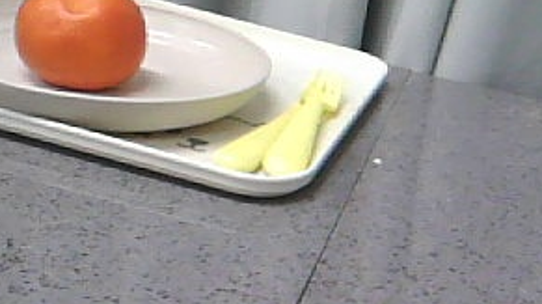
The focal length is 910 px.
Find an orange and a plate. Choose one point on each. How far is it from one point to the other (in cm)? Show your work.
Orange: at (79, 30), depth ~ 48.6 cm
Plate: at (202, 71), depth ~ 59.1 cm
Difference across the image ~ 4.7 cm
Depth difference = 59.1 - 48.6 = 10.5 cm
Straight-line distance = sqrt(difference across the image**2 + depth difference**2) = sqrt(4.7**2 + 10.5**2) = 11.5 cm
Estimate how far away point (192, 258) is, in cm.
38.1
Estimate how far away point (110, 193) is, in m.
0.422
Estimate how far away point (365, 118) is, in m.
0.587
